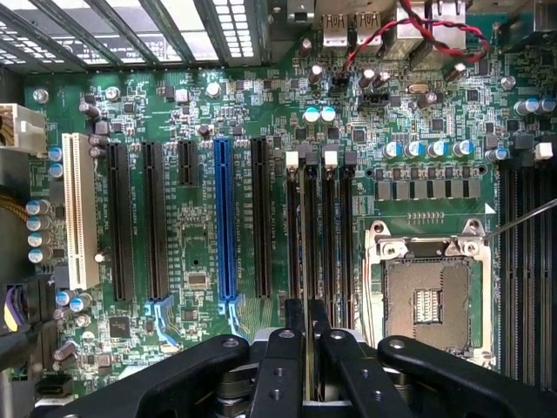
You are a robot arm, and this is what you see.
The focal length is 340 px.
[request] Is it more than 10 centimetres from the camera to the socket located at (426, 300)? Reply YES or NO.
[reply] YES.
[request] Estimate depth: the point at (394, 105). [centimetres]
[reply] The camera sees the point at (394, 105) at a depth of 19.8 centimetres.
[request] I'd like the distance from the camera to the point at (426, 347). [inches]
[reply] The camera sees the point at (426, 347) at a depth of 4.0 inches.
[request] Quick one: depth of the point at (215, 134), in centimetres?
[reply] The depth of the point at (215, 134) is 19.9 centimetres.
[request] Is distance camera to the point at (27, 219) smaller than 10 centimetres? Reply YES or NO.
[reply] NO.
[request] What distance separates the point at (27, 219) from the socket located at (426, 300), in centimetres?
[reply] distance from the point at (27, 219) to the socket located at (426, 300) is roughly 23.8 centimetres
